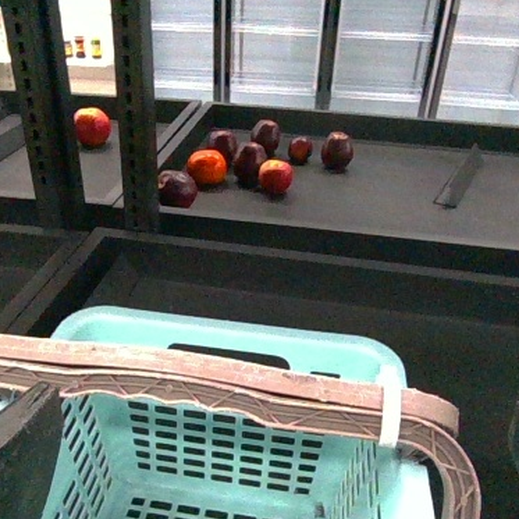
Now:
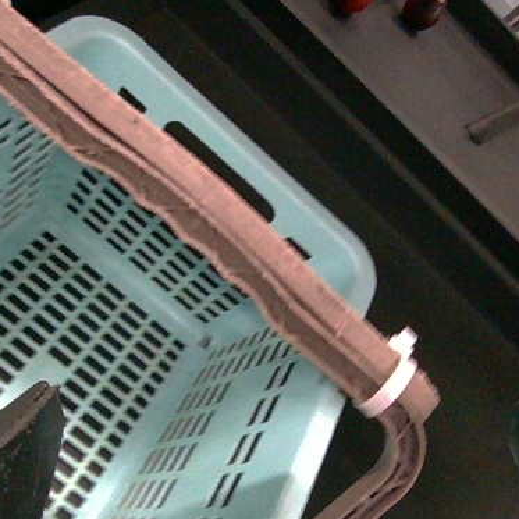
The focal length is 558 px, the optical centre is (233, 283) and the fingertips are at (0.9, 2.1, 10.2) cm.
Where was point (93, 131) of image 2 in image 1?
[70, 372]
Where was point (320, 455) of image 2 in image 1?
out of view
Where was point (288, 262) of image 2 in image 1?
[251, 371]
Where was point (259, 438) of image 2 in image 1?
out of view
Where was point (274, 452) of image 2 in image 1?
out of view
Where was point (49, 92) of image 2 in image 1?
[30, 366]
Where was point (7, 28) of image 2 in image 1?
out of view
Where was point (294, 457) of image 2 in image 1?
out of view
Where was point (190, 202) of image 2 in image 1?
[156, 374]
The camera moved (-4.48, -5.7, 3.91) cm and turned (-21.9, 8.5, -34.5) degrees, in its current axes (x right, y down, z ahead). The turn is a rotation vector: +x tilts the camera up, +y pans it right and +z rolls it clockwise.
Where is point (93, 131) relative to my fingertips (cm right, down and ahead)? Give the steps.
In image 1: (70, 372)
Lens distortion: small
Without the rotation = (70, 372) rotated by (21.9, -8.5, 34.5) degrees = (11, 19)
Disparity in y = 19 − 131 = -112 px
Pixels from centre = 19 − 283 = -264 px
Depth = (focal length × move down − pixels from centre × move ahead) / disparity = (558 × (-5.7) − (-264) × 3.91) / (-112) = (-3180.6 − (-1032.24)) / (-112) = -2148.36 / (-112) = 19.2 cm
Right of the camera = (x − centre x) × depth / focal length = (93 − 233) × 19.2 / 558 = -4.8 cm
Down from the camera = (y − centre y) × depth / focal length = (131 − 283) × 19.2 / 558 = -5.2 cm
From the fingertips = (right, down, depth) − fingertips = (-4.8, -5.2, 19.2) − (0.9, 2.1, 10.2) = (-5.7, -7.3, 9.0) cm
If I closed now, would that point be between the fingertips? no
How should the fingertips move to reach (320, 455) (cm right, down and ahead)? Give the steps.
In image 1: out of view, so can't triangulate
Depth by eye ≈ 31.4 cm
Right of the camera = (x − centre x) × depth / focal length = (320 − 233) × 31.4 / 558 = 4.9 cm
Down from the camera = (y − centre y) × depth / focal length = (455 − 283) × 31.4 / 558 = 9.7 cm
From the fingertips = (right, down, depth) − fingertips = (4.9, 9.7, 31.4) − (0.9, 2.1, 10.2) = (4.0, 7.6, 21.2) cm
If I closed now, would that point be between the fingertips? no
